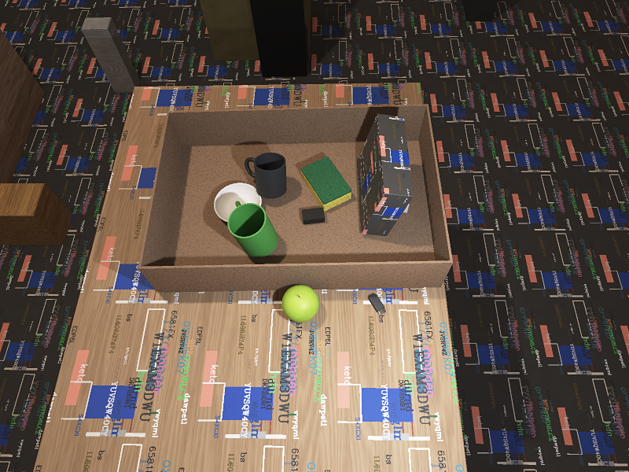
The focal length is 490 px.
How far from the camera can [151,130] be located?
1261 millimetres

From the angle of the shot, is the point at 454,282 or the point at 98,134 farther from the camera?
the point at 98,134

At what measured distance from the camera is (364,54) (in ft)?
8.532

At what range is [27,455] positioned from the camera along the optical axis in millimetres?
1704

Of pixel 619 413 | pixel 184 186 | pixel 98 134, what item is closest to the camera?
pixel 184 186

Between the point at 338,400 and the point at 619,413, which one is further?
the point at 619,413

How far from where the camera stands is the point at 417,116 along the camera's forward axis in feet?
3.742

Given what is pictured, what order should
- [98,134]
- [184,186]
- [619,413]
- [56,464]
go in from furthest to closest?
[98,134]
[619,413]
[184,186]
[56,464]

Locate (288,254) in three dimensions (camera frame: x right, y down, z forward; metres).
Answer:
(-0.056, 0.041, 1.072)

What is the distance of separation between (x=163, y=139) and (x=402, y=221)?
565mm

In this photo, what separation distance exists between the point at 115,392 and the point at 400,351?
22.02 inches

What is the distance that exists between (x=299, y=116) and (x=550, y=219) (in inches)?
55.88

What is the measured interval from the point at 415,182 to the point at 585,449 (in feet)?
3.924

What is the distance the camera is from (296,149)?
1.212 metres

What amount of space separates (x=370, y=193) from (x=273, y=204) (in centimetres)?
24.1

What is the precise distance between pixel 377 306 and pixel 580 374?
1191 mm

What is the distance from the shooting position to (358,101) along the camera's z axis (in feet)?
4.211

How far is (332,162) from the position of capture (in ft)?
3.898

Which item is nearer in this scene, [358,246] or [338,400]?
[338,400]

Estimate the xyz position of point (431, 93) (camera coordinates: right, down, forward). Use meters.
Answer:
(0.586, -0.716, 2.452)

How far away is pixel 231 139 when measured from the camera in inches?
47.68

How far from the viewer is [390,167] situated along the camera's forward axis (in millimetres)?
968

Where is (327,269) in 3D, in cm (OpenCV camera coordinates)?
(2.5, 6.5, 94.4)
